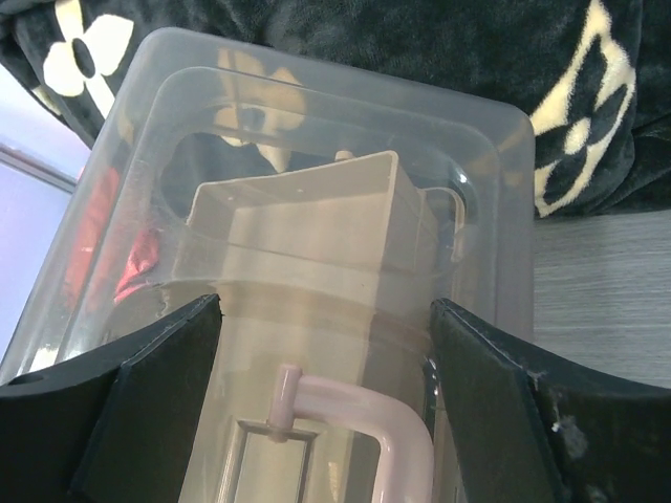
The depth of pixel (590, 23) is 24.0 centimetres.
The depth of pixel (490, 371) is 9.4 centimetres.
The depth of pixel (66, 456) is 6.4 centimetres.
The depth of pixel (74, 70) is 40.3 centimetres.
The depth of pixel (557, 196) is 31.4 centimetres.
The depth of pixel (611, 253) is 33.0 centimetres.
